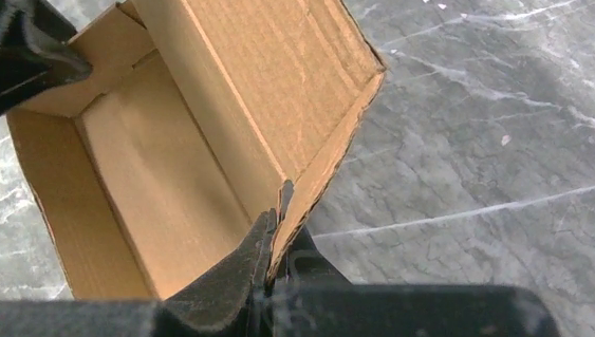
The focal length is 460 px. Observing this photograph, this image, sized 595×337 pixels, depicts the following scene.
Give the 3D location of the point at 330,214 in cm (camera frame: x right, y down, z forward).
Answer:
(1.8, 2.6, 26.0)

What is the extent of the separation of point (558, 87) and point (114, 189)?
270 mm

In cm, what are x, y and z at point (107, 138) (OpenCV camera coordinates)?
(-12.9, -2.0, 31.0)

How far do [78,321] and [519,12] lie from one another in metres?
0.27

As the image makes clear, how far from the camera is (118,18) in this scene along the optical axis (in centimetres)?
26.8

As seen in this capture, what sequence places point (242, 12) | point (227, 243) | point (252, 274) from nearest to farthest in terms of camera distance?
point (252, 274), point (242, 12), point (227, 243)

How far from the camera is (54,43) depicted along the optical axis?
236mm

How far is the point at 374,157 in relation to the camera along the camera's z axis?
10.15 inches

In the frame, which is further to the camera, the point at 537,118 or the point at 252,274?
the point at 537,118

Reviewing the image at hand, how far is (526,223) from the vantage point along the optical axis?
9.06 inches

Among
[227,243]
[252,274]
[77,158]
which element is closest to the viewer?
[252,274]

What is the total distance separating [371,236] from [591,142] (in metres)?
0.12

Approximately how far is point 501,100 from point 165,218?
20.8 cm

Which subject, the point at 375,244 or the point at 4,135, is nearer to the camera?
the point at 375,244

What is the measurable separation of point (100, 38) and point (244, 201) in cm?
13.2

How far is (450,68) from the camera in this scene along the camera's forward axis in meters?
0.25

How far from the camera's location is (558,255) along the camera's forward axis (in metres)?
0.22

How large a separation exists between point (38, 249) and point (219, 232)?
13.9 centimetres

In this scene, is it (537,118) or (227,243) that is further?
(227,243)

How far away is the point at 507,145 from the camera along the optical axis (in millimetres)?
238

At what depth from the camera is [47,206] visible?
0.871 ft

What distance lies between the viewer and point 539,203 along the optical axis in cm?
23.0

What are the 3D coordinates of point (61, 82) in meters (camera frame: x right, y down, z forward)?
(-0.136, -0.049, 0.264)
